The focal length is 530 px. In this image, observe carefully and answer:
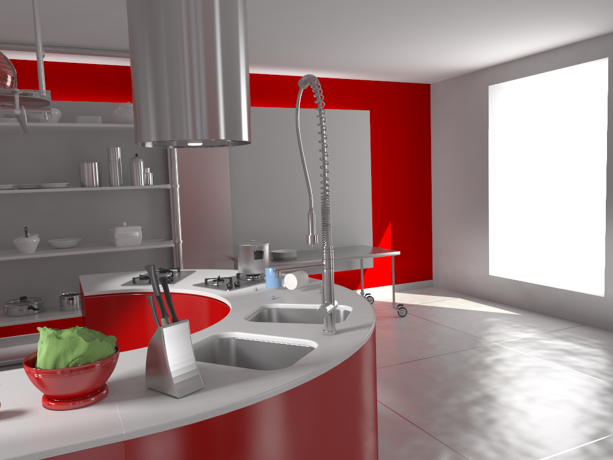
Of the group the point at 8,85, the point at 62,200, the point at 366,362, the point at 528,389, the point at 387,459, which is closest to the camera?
the point at 8,85

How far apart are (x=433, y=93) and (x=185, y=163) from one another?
11.0 feet

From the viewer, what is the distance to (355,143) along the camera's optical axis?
597 centimetres

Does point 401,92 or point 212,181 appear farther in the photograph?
point 401,92

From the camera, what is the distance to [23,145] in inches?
180

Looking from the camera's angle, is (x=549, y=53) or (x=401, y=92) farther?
(x=401, y=92)

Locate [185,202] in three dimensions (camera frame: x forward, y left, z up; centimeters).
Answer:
(513, 117, 27)

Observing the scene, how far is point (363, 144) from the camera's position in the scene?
602cm

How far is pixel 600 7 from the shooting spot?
3.83 m

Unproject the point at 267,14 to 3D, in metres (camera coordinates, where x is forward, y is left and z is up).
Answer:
(3.73, 0.27, 1.52)

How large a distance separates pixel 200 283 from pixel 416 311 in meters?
3.34

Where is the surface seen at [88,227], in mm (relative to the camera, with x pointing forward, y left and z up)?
(4839, 1984, 19)

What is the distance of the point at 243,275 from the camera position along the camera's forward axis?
305 cm

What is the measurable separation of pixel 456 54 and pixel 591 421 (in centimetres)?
353

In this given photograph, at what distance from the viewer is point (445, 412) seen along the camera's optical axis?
322cm

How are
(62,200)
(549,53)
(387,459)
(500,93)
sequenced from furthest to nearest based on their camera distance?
(500,93) → (549,53) → (62,200) → (387,459)

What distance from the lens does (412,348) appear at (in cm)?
444

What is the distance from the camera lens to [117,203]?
4.93 metres

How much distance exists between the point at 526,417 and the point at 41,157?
4.28m

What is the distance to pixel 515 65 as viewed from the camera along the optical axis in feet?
18.0

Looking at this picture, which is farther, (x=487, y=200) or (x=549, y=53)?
(x=487, y=200)

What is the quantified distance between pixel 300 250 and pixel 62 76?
287 cm

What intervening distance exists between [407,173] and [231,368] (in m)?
5.43
